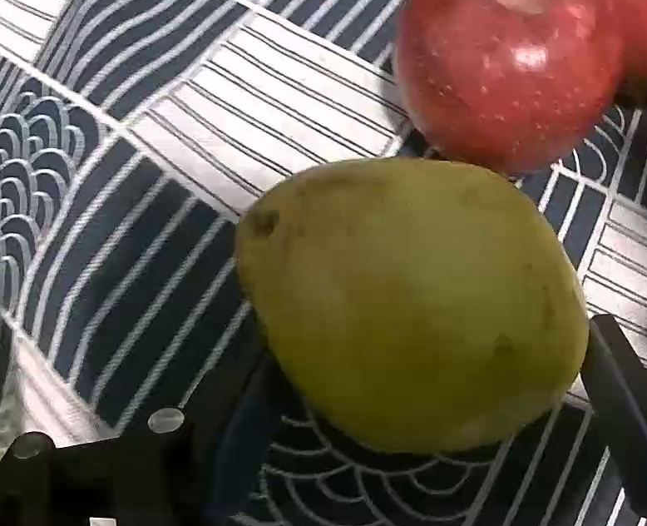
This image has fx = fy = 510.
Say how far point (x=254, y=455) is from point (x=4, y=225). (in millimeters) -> roughly 127 millimeters
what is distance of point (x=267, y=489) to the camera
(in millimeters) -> roughly 127 millimeters
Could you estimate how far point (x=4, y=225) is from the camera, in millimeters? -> roughly 154 millimeters
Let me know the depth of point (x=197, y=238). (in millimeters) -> roughly 145 millimeters
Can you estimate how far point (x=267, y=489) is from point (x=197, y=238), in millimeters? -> roughly 72 millimeters
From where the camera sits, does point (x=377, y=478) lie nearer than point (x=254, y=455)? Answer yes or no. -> no
